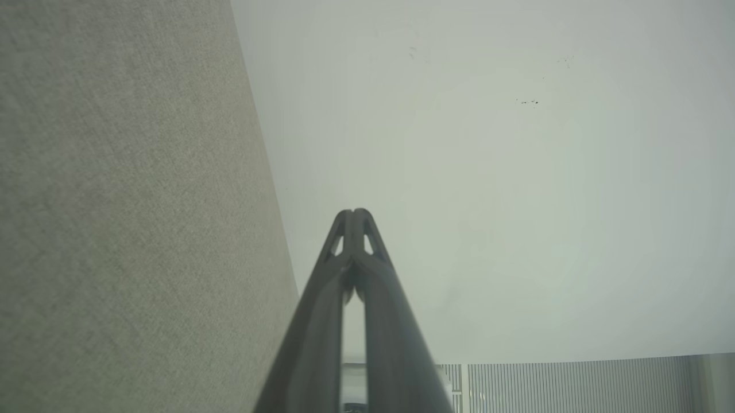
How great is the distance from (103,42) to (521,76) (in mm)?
603

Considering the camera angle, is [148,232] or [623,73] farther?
[623,73]

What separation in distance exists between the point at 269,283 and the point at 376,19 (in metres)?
0.46

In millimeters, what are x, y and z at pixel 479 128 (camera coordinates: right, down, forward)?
(236, -143, 578)

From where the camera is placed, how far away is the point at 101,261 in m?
0.14

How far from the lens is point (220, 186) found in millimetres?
251

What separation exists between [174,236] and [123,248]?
3.9cm

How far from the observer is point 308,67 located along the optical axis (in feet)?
1.75

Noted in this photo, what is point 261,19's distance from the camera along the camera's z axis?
486 mm

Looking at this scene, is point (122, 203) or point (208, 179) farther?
point (208, 179)

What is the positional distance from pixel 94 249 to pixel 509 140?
0.65 metres

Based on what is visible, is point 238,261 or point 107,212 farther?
point 238,261

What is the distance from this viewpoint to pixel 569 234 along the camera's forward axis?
0.69 metres

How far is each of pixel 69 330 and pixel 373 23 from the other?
0.54 metres

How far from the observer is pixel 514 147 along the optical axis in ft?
1.94

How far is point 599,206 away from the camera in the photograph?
0.65 m

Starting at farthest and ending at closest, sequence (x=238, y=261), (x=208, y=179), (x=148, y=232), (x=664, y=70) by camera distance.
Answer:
(x=664, y=70) > (x=238, y=261) > (x=208, y=179) > (x=148, y=232)

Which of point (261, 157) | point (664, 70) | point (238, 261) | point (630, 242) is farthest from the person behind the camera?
point (630, 242)

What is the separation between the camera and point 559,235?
69.6 centimetres

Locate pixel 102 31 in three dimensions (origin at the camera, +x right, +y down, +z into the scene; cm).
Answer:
(-13.8, -8.7, 13.9)

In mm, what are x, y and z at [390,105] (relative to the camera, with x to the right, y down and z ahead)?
(51, -187, 571)

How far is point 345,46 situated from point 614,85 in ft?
1.71

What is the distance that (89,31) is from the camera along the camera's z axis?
0.13m
